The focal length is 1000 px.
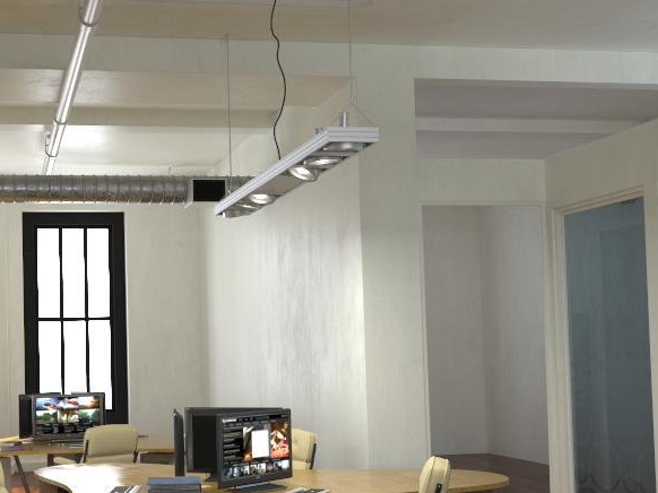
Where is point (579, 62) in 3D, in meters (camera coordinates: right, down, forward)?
(2.26, -1.68, 9.92)

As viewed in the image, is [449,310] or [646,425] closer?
[646,425]

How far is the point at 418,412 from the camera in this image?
9.04 meters

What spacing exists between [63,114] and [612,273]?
506 centimetres

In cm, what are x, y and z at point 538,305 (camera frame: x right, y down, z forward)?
(301, 89, 1541)

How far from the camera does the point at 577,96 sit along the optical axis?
11.8m

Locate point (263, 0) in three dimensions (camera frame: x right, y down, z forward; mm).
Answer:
(-520, -1904, 7954)

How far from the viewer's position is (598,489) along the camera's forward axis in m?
8.95

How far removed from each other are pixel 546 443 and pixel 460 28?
26.2 ft

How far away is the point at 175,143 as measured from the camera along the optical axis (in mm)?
12906

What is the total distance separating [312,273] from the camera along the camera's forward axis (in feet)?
33.9

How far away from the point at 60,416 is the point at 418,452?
165 inches

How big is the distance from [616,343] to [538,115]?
450 centimetres

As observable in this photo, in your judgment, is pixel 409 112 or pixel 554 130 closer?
pixel 409 112

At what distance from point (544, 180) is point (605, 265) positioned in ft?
3.68

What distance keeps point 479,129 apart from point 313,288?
11.4ft

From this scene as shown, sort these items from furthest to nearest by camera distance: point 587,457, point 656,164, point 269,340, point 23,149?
point 23,149, point 269,340, point 587,457, point 656,164

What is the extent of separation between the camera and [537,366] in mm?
15403

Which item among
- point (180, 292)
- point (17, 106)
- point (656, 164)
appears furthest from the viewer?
point (180, 292)

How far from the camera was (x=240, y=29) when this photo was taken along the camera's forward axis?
861cm

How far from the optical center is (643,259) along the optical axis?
846 centimetres

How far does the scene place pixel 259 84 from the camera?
9.22 metres

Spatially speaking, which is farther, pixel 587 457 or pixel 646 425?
pixel 587 457
